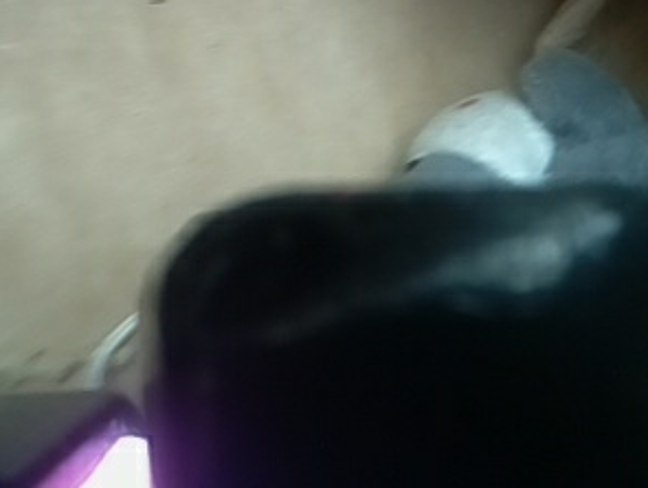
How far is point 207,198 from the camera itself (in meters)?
0.15

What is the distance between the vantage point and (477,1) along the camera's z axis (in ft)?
0.53

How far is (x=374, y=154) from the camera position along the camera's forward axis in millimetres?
155

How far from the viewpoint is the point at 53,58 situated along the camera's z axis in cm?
14.4

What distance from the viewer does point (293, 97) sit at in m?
0.15

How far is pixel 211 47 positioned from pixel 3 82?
0.04 meters

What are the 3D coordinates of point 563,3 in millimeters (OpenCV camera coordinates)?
(57, -57, 167)

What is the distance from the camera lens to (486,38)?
0.16 m

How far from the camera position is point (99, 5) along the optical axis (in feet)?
0.48

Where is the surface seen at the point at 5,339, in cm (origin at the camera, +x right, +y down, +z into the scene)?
(-6.1, 1.9, 13.9)

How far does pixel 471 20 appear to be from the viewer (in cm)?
16.1

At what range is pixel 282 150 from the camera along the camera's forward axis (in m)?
0.15

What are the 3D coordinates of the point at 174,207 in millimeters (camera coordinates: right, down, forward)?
(-30, -7, 147)
